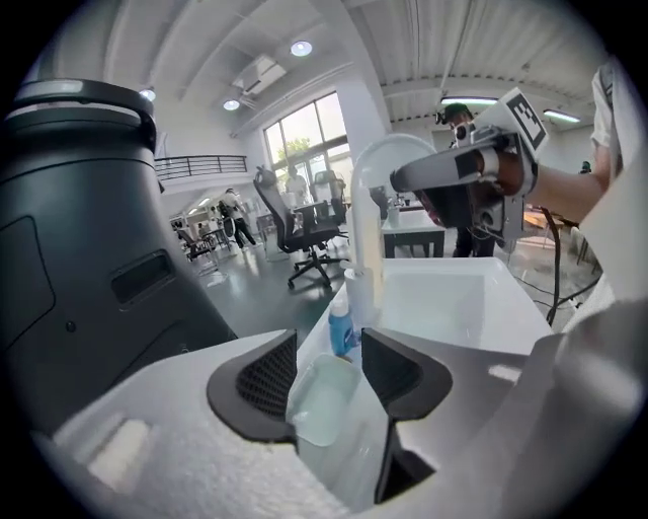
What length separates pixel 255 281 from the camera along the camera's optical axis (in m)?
1.882

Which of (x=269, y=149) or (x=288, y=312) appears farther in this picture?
(x=269, y=149)

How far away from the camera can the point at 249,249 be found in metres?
3.498

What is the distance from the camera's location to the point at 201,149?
370.8 centimetres

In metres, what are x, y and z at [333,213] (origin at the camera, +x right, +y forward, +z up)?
(0.107, 2.277, 0.622)

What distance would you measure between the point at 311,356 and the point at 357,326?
0.368 ft

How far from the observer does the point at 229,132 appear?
4295mm

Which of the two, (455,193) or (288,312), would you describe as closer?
(455,193)

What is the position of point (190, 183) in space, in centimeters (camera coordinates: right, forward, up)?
(-439.1, 371.1, 227.3)

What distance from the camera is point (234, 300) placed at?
5.104 feet

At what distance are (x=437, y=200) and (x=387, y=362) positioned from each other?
0.157m

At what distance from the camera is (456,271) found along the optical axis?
1.185ft

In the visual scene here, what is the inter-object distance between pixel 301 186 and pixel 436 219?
10.822ft

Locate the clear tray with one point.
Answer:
[322,400]

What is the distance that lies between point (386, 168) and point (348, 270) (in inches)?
7.85

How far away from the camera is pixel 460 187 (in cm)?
11.4

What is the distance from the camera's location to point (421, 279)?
1.339ft

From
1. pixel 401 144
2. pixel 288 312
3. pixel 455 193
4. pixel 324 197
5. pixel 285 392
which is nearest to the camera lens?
pixel 285 392
